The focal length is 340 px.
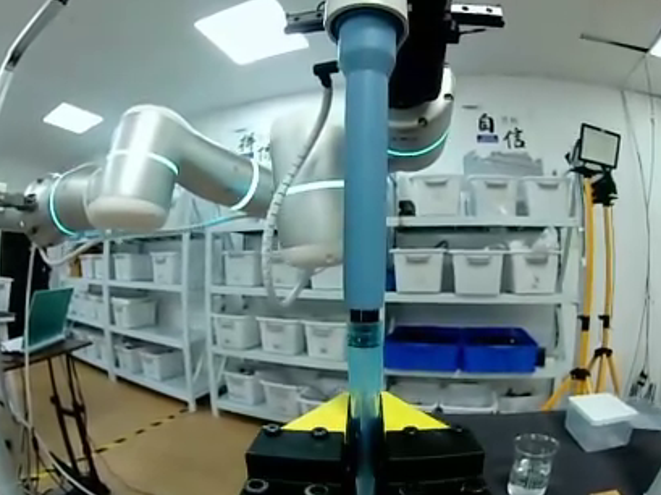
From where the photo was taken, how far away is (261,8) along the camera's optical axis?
1.683 metres

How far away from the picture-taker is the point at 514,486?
0.324 meters

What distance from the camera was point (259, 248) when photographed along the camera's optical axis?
8.835 ft

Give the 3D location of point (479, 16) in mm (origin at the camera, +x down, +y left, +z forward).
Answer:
(-141, -83, 156)

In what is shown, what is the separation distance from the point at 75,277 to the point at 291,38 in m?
3.228

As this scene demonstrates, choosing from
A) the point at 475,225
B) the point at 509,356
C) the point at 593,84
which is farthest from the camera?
the point at 593,84

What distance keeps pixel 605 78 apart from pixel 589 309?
1.958 m

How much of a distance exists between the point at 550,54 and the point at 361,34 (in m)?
2.676

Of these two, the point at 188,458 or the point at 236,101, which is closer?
the point at 188,458

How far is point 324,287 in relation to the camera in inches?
80.52

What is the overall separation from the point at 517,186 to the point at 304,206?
178.4cm

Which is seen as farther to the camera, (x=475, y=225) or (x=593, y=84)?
(x=593, y=84)

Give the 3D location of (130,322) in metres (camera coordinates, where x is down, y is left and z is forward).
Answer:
(0.625, 1.803, 2.609)

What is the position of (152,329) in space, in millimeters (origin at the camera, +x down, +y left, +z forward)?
(701, 1629, 2731)

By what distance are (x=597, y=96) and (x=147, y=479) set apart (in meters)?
3.983

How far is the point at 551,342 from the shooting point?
193.5 centimetres

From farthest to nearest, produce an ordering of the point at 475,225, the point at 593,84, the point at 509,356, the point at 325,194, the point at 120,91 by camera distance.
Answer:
the point at 120,91 > the point at 593,84 > the point at 475,225 > the point at 509,356 > the point at 325,194

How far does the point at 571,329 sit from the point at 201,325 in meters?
2.875

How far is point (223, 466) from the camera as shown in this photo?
152.3 cm

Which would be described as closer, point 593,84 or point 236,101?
point 593,84

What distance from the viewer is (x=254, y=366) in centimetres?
243.4

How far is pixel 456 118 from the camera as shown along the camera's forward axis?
2310mm

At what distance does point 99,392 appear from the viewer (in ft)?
7.586
